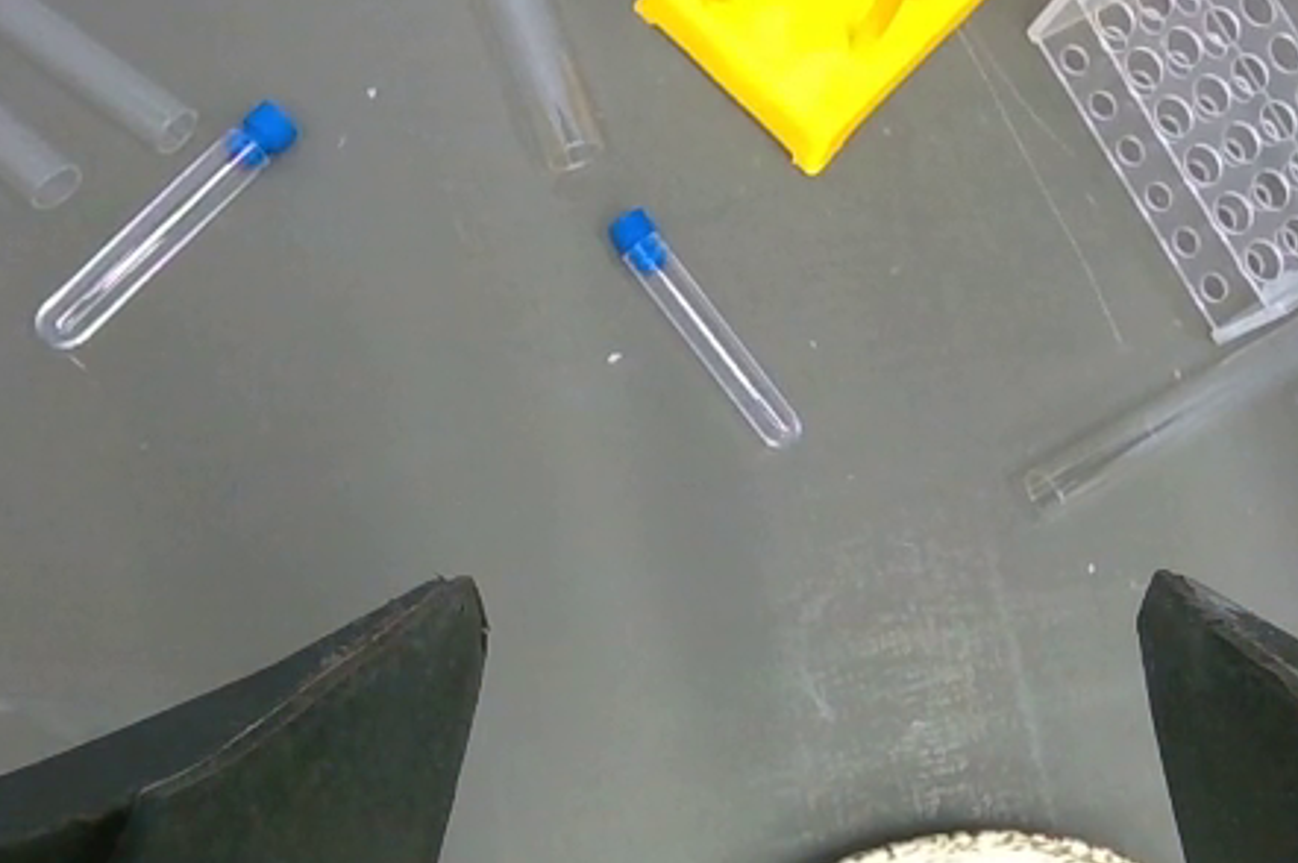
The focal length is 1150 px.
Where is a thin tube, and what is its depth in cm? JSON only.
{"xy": [95, 83], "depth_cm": 31.8}
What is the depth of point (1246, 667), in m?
0.111
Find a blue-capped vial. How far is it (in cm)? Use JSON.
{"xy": [186, 206], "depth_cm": 31.8}
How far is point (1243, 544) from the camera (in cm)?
39.7
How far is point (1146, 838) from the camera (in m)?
0.368
